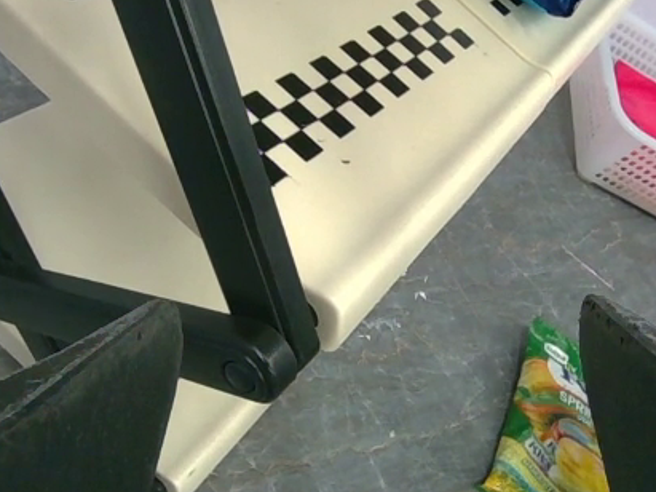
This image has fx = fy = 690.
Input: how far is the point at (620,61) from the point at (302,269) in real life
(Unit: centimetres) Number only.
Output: 77.7
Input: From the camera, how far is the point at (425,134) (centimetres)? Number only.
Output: 30.3
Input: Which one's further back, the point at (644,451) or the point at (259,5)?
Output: point at (259,5)
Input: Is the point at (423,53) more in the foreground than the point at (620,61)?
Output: yep
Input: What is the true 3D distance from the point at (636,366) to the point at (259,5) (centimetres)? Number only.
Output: 24.4
